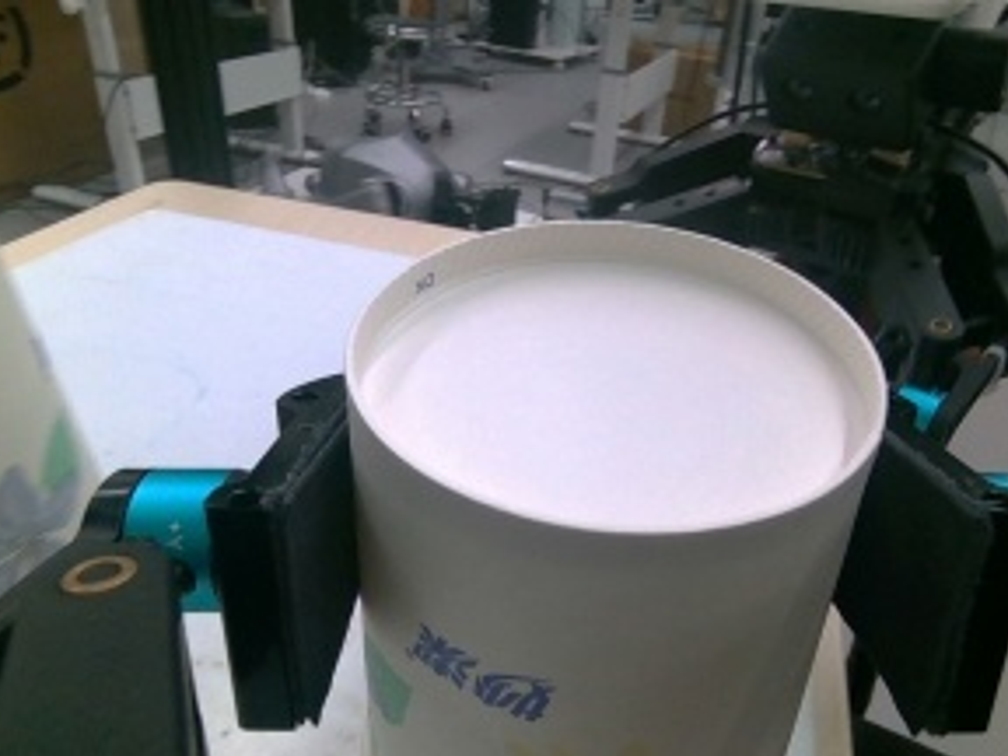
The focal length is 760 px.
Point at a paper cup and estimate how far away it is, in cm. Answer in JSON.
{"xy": [617, 386], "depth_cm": 8.7}
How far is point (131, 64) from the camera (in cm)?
202.2
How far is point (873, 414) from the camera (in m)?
0.079
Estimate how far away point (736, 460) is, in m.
0.078
